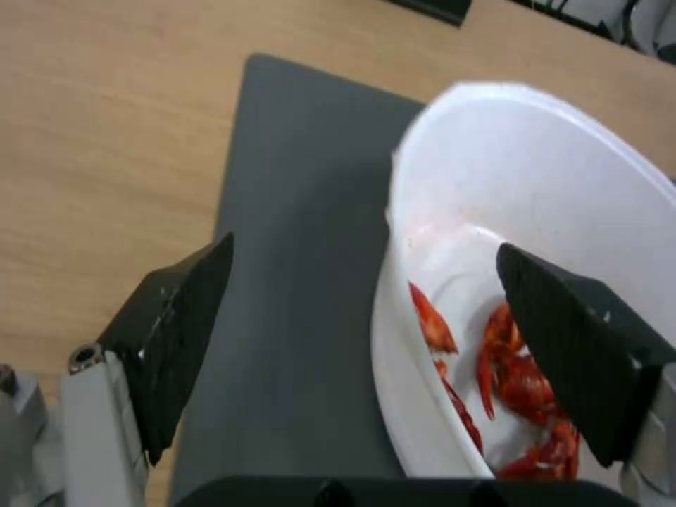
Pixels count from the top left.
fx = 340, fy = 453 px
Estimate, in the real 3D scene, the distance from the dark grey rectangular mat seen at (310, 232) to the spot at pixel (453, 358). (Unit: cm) 12.8
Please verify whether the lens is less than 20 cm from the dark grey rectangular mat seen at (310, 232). No.
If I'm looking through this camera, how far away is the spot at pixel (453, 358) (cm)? 23.6
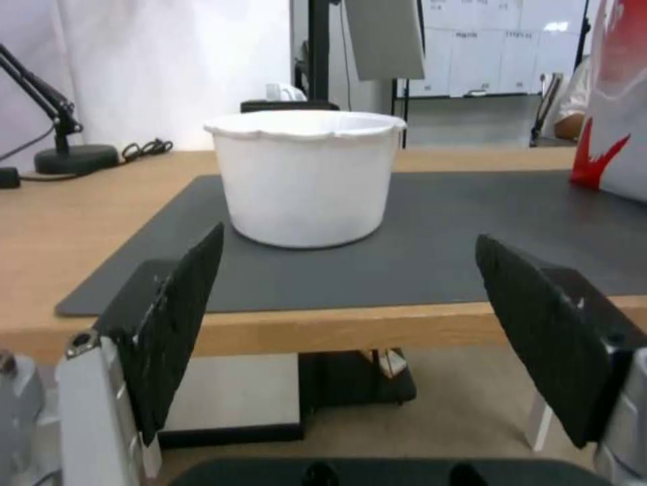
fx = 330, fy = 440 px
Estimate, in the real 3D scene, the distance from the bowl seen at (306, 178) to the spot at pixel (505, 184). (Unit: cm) 42.9
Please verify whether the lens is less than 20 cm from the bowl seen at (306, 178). No.
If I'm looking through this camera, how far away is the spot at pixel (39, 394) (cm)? 7.4
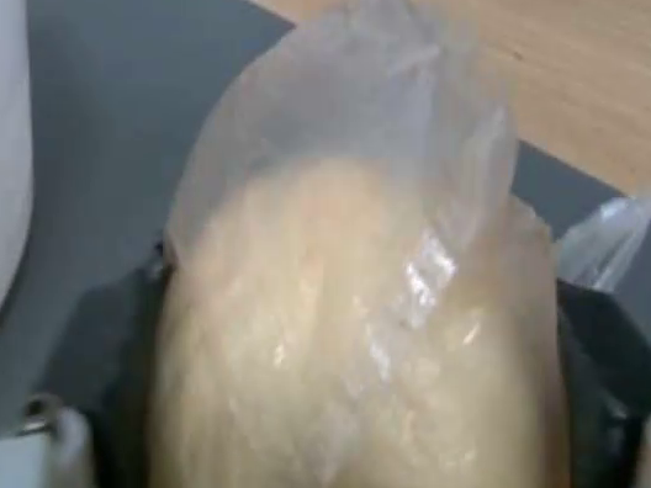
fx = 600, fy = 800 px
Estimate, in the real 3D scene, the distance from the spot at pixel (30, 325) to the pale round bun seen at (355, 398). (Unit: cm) 9.9
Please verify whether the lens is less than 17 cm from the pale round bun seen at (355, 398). Yes.
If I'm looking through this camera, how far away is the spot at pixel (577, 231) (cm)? 18.2
